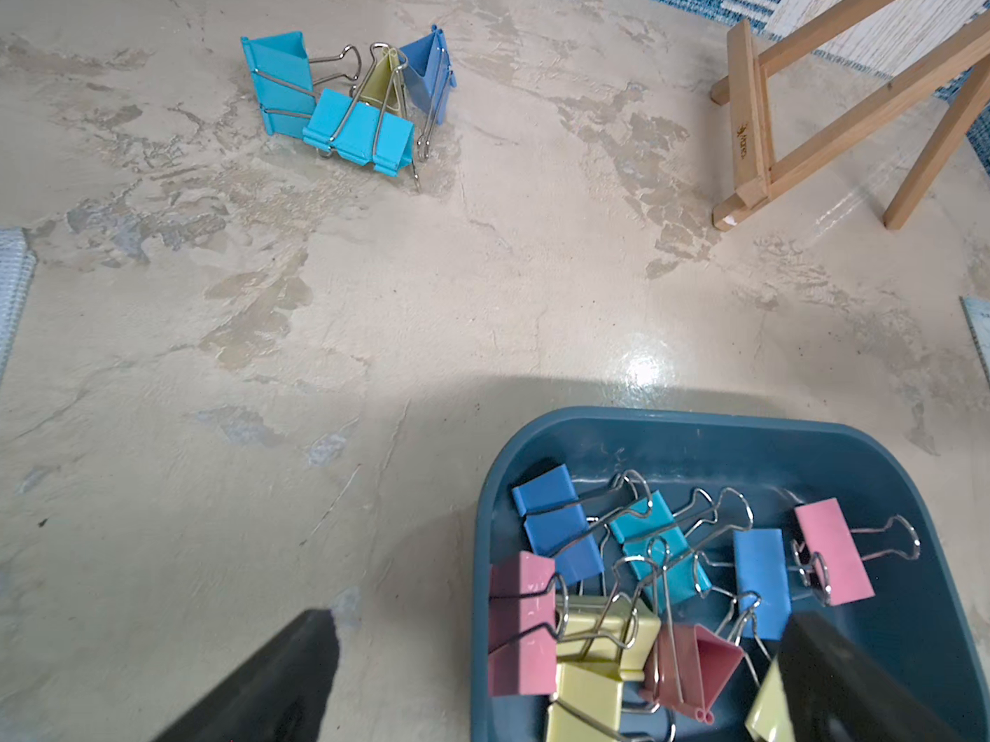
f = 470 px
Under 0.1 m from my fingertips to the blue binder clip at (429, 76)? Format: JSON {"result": false}
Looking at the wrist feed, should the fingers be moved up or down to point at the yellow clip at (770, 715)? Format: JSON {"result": "down"}
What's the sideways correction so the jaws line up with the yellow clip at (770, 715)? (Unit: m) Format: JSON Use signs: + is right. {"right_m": 0.097}
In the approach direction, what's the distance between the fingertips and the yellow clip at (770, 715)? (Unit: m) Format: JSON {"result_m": 0.065}
